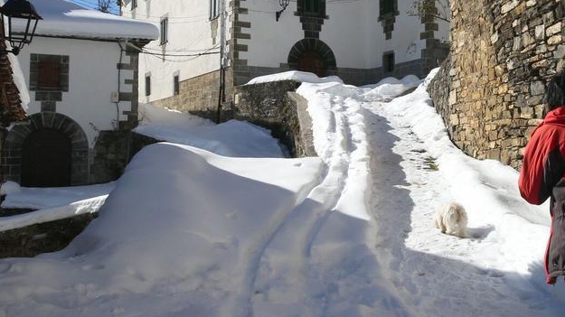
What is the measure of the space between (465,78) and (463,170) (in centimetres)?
216

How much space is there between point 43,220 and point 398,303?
10712mm

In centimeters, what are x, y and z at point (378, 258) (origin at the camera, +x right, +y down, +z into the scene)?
(82, 84, 447)

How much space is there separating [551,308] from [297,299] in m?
1.71

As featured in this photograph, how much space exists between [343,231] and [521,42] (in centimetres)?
346

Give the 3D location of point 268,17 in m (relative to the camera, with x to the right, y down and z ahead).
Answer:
(-0.47, -5.24, 19.89)

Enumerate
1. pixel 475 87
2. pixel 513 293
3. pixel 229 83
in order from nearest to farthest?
pixel 513 293 → pixel 475 87 → pixel 229 83

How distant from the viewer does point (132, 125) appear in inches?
712

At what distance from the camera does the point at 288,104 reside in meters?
13.9

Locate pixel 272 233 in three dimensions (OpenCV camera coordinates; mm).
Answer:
(-71, 704, 5167)

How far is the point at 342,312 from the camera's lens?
11.5ft

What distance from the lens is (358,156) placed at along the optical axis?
27.7 ft

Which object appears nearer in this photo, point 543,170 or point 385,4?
point 543,170

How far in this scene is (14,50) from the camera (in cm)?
658

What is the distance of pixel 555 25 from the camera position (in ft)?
18.1

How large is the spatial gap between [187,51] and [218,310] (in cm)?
2074

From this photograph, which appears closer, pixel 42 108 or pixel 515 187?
pixel 515 187

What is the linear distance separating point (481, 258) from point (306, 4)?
17187 millimetres

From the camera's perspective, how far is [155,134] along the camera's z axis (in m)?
17.5

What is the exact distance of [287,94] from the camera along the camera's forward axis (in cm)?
1406

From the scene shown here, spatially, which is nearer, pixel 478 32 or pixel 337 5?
pixel 478 32

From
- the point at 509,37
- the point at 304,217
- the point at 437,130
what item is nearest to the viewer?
the point at 304,217

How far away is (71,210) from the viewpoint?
1302 cm
